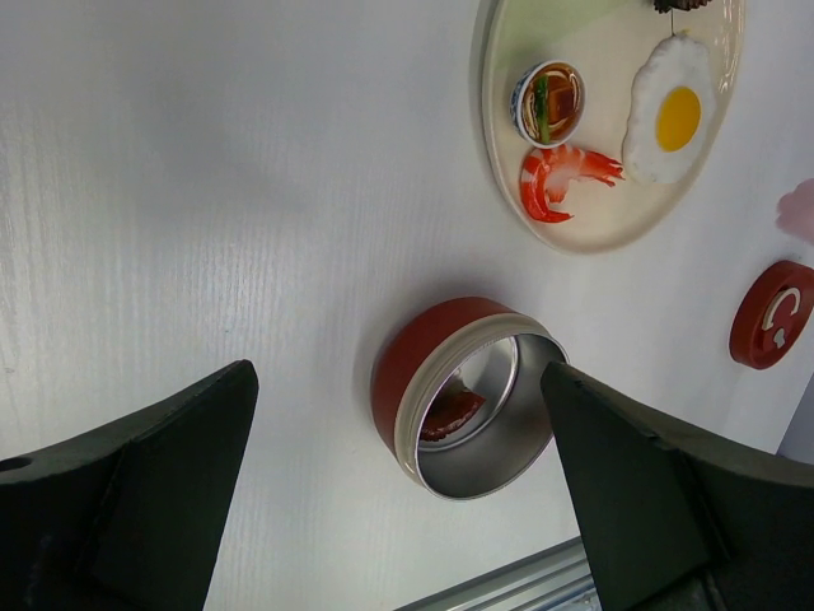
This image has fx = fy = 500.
fingertips—the small bowl at pixel <515, 107> distance? -> 0.164 meters.
You're trying to reach the pale plate at pixel <606, 37>. Move left or right? -> Right.
The fried egg at pixel <674, 92>, left or right of the fingertips, and how much? -> Right: 0.169 meters.
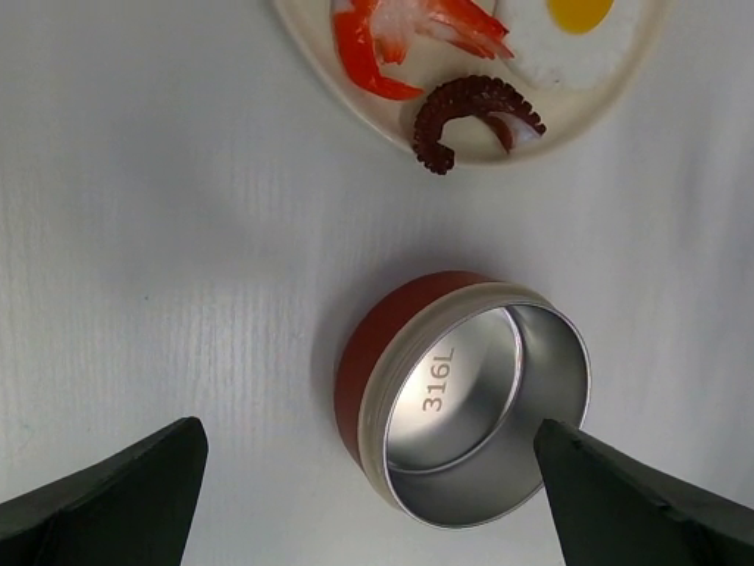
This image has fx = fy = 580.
fingertips—the food at pixel <488, 99> distance? -> 0.157 meters.
You're trying to reach the plate at pixel <432, 62>. Move left or right? -> Right.
The fried egg at pixel <566, 43>, left or right of the fingertips, and how much? -> Right: 0.083 meters.
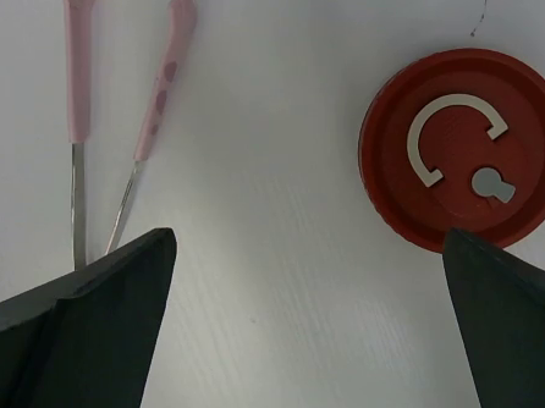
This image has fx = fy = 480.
fingertips—the red lid at pixel <467, 133> distance? -> 0.149 meters.
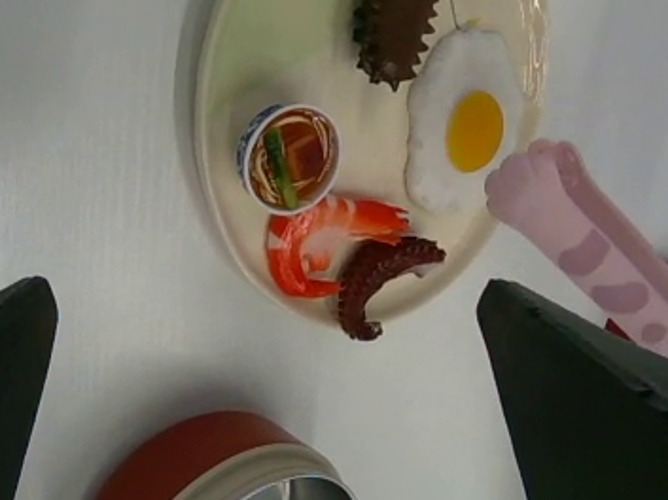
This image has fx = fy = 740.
fingertips—the food at pixel <398, 8> distance? -> 0.172 meters.
